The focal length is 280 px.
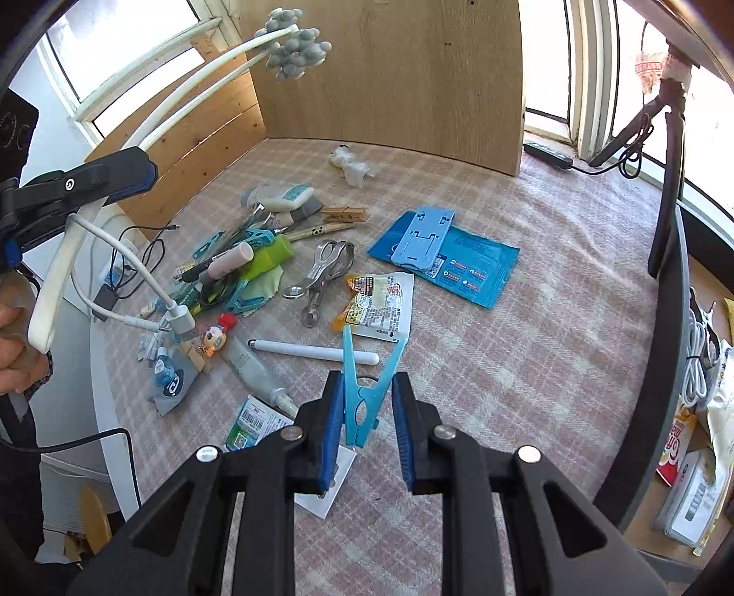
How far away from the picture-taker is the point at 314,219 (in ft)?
1.020

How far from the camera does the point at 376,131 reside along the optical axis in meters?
0.354

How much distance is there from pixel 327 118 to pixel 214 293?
1.110 feet

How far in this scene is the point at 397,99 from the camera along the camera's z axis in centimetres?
29.1

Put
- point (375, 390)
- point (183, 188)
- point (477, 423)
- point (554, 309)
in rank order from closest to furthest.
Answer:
point (375, 390) < point (477, 423) < point (554, 309) < point (183, 188)

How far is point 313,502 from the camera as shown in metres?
0.154

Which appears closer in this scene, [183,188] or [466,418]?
[466,418]

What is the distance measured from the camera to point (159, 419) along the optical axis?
231 millimetres

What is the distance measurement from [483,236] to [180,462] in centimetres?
35.8

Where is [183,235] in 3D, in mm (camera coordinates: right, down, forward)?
(-331, -125, 417)

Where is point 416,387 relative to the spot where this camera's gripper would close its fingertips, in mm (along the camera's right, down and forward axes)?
(32, 19, 55)

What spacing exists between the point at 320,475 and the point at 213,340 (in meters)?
0.218

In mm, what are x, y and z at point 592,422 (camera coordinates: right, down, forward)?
(150, 79, 132)

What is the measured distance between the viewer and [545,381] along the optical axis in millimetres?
159

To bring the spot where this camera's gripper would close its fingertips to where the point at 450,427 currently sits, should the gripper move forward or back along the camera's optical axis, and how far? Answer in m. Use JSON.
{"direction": "back", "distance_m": 0.050}

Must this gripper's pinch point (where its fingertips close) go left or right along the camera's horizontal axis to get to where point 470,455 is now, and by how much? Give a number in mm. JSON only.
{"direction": "right", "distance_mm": 27}

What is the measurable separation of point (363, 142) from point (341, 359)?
34.4 centimetres

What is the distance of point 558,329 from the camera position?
0.566 ft

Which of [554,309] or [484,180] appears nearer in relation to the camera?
[554,309]

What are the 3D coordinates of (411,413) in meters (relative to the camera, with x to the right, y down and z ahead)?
(0.014, 0.036, 0.089)

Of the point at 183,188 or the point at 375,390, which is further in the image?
the point at 183,188

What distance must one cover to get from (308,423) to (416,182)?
0.288 m

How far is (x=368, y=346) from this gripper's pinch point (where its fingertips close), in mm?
83

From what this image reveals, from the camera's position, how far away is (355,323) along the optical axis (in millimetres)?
214

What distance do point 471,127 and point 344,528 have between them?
15.37 inches

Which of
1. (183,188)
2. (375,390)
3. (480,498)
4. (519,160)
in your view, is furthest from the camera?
(183,188)

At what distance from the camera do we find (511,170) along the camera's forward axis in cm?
26.1
